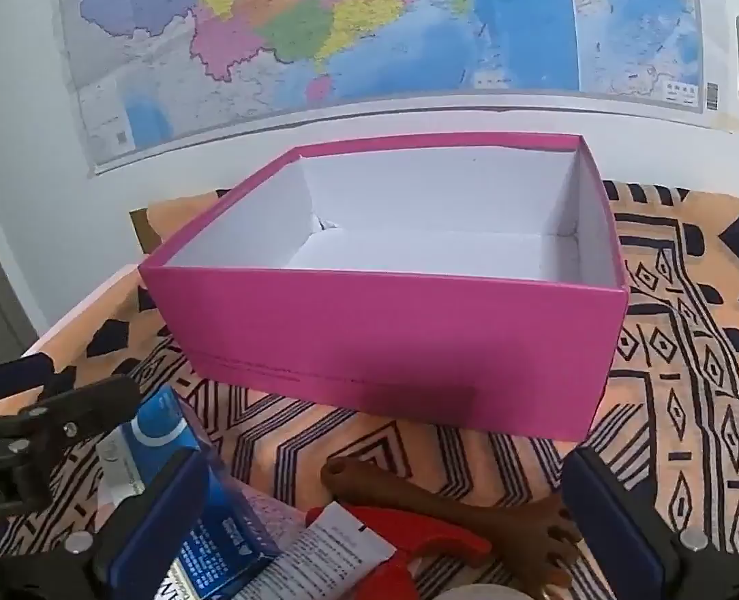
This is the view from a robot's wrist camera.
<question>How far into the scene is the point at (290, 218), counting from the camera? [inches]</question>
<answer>The point at (290, 218) sits about 17.0 in away.</answer>
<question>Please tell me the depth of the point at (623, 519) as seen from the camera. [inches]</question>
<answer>Around 2.6 in.</answer>
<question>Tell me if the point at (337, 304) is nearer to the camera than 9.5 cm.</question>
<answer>No</answer>
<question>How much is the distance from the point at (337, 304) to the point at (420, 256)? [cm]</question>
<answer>That's roughly 20.2 cm.</answer>
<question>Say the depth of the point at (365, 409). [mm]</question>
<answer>246 mm.</answer>
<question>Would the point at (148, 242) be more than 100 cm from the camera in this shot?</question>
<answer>No</answer>
